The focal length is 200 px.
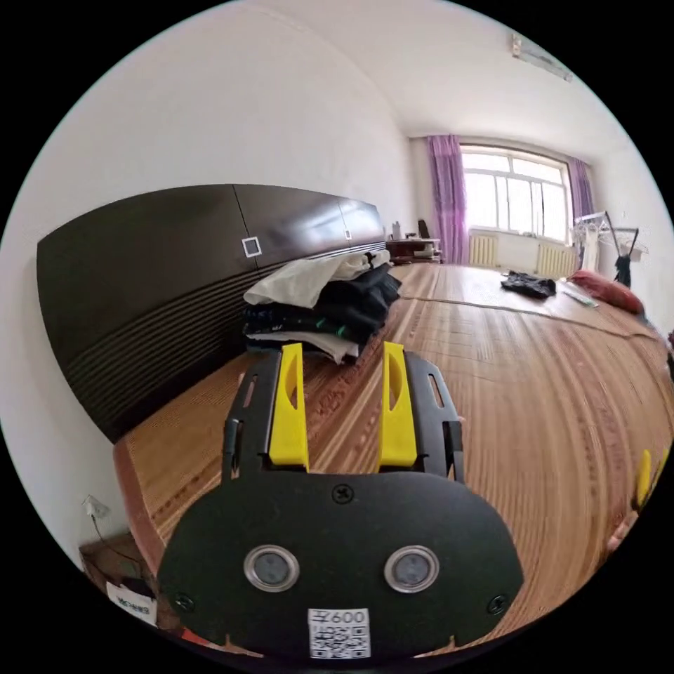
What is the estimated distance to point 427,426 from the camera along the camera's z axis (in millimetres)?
72

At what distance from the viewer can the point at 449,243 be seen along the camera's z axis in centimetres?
332.4

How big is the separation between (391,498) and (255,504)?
3.9 centimetres

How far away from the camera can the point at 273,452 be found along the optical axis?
0.07 m

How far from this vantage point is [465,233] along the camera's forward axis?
3.04 metres

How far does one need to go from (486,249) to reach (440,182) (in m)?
1.59

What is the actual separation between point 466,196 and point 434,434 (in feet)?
14.84

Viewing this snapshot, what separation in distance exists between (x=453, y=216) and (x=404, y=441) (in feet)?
14.65

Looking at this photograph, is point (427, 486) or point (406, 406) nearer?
point (427, 486)

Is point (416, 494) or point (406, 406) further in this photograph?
point (406, 406)

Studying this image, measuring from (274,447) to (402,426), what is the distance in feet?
0.17

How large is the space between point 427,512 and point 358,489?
2.1cm

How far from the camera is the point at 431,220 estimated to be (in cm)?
331.1

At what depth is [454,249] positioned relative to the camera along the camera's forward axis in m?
3.33

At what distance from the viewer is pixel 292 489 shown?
0.05 m

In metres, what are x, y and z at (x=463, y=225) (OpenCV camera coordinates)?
(2.409, -2.303, 2.995)

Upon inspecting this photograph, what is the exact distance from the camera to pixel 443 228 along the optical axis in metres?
3.24

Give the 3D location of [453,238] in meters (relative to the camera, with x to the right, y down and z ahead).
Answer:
(2.276, -2.099, 3.241)

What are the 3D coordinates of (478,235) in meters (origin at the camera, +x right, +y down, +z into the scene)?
(2.743, -2.125, 2.979)

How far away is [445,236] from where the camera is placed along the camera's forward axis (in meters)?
3.30
